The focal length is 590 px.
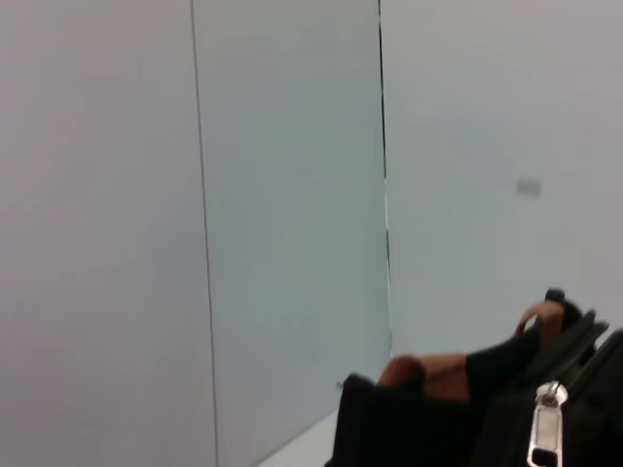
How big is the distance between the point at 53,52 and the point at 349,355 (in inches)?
20.99

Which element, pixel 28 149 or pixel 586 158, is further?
pixel 586 158

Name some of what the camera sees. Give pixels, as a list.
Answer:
- bag (409, 428)

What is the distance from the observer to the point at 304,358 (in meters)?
0.708

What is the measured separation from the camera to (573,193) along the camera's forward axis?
761mm

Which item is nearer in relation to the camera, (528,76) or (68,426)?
(68,426)

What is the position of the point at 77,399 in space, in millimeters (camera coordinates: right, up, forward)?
(-171, -123, 449)

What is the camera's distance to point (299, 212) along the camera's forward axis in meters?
0.683

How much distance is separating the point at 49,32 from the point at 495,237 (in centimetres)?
60.6

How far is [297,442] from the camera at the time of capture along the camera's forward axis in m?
0.710

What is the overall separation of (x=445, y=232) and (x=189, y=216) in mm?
428

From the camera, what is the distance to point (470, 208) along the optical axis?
818mm

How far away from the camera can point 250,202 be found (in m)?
0.609

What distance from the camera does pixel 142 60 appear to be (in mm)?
484

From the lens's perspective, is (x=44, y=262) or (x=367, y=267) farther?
(x=367, y=267)

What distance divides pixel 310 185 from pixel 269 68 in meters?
0.145

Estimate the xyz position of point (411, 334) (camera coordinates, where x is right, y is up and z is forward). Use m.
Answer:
(0.157, -0.145, 0.877)

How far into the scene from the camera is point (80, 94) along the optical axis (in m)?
0.438
